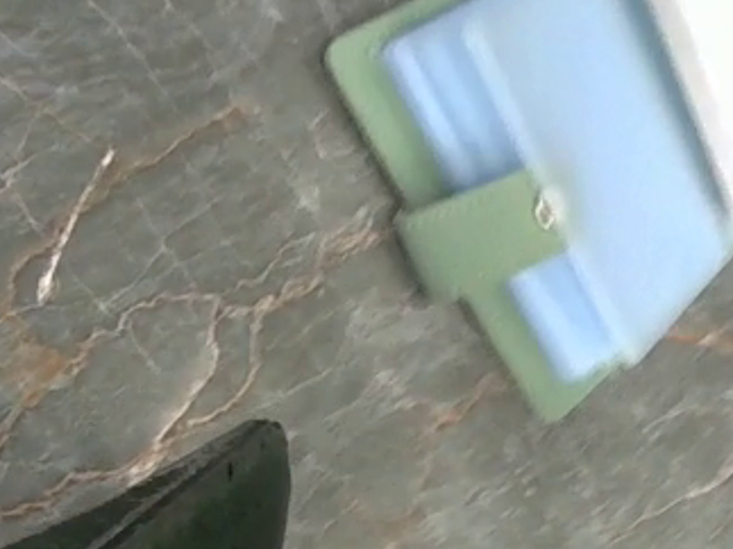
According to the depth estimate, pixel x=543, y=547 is 23.6 centimeters from the camera.
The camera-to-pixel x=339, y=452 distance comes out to 22.0 centimeters.
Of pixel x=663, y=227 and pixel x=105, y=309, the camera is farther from pixel x=663, y=227.
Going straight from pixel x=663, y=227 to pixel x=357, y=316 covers 8.5 centimeters.
